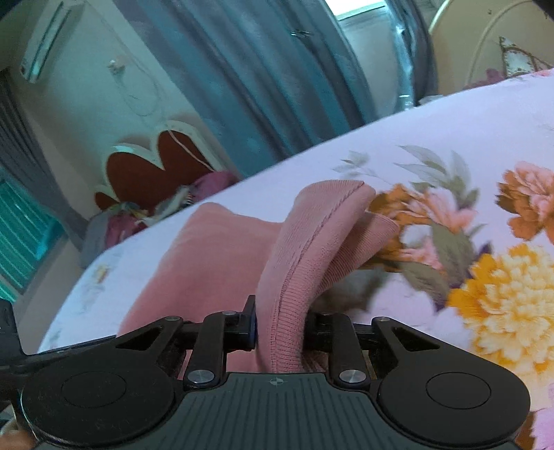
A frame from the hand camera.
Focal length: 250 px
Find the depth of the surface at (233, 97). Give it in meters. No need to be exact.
1.10 meters
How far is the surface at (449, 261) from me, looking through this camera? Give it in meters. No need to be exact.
0.18 meters
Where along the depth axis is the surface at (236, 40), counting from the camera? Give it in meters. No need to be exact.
0.90 meters
